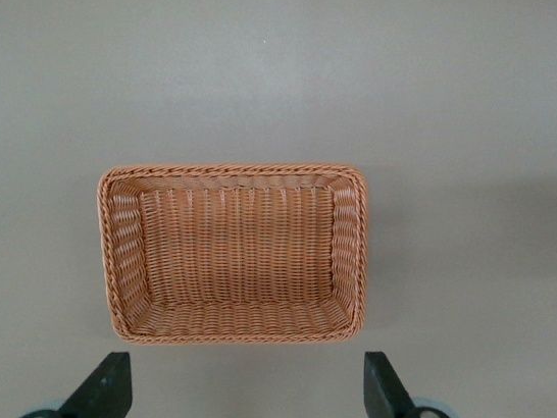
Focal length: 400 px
Width-wise, the basket comes in at 24.0 cm.
The estimated length of the basket is 34.1 cm.
